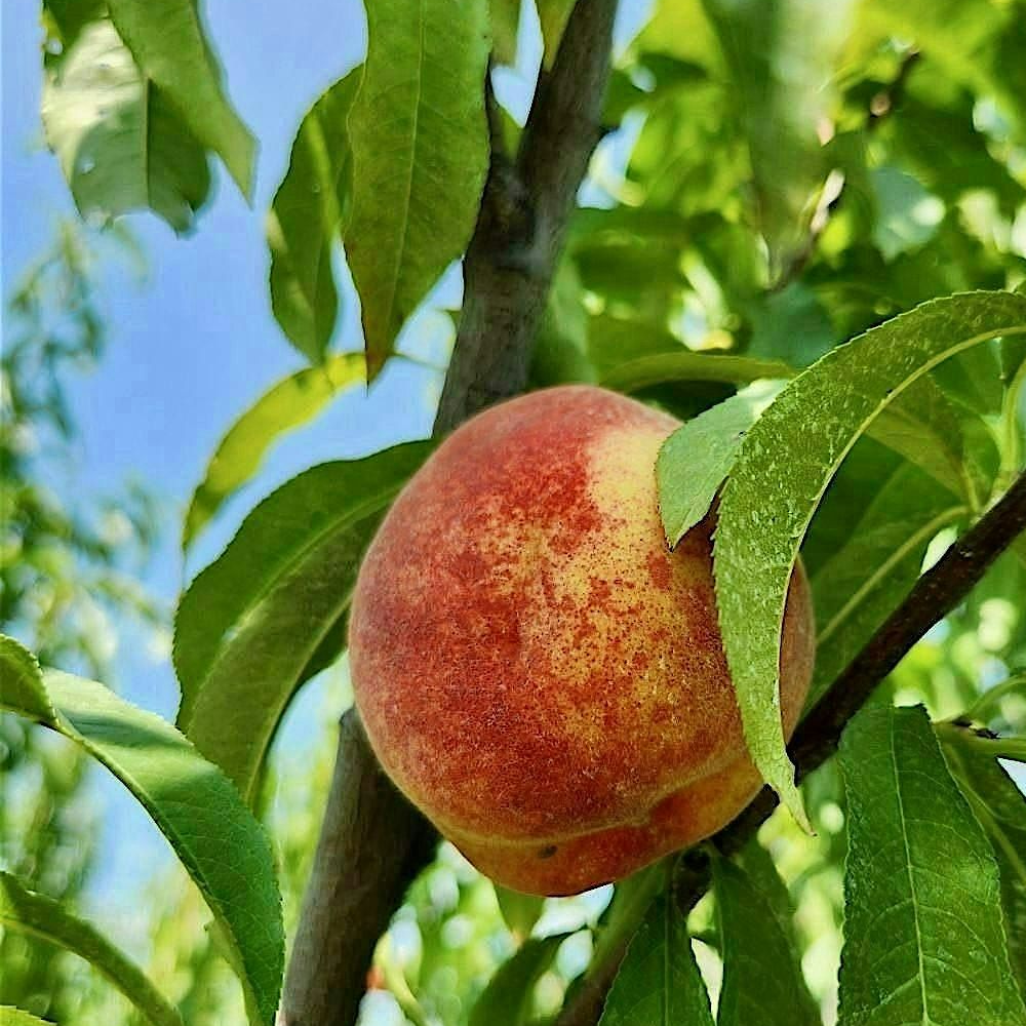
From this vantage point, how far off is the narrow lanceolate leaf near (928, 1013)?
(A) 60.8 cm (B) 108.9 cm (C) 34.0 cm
(C) 34.0 cm
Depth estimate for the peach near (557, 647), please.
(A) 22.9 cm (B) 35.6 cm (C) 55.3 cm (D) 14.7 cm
(B) 35.6 cm
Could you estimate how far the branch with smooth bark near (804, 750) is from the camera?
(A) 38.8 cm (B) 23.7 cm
(A) 38.8 cm
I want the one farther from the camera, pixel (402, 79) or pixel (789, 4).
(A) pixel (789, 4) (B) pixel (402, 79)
(B) pixel (402, 79)
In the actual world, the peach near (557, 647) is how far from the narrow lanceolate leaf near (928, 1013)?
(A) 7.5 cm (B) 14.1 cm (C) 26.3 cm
(A) 7.5 cm
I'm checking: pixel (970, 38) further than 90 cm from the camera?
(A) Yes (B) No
(B) No
